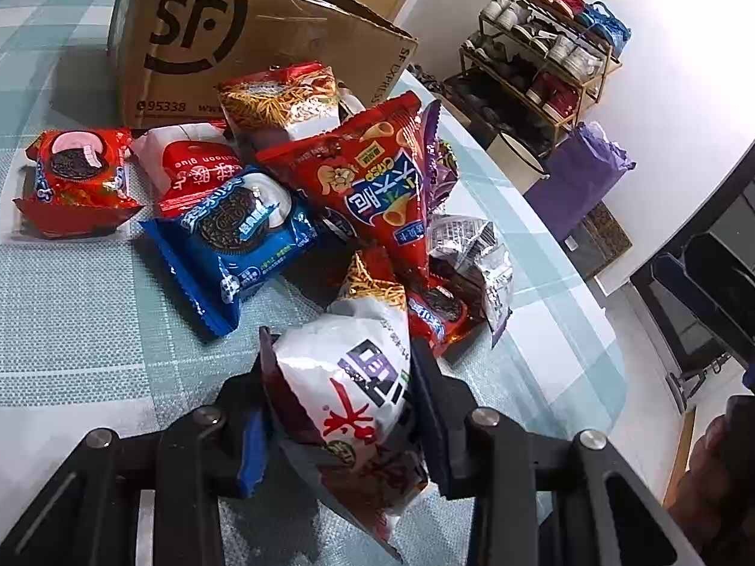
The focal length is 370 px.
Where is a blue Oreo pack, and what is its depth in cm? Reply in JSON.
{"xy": [236, 240], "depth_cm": 14.6}
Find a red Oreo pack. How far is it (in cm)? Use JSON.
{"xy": [436, 316], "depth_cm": 17.1}
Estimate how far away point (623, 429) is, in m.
1.132
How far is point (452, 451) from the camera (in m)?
0.067
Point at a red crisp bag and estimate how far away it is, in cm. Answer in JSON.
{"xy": [373, 174], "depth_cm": 16.0}
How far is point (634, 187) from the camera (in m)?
1.264
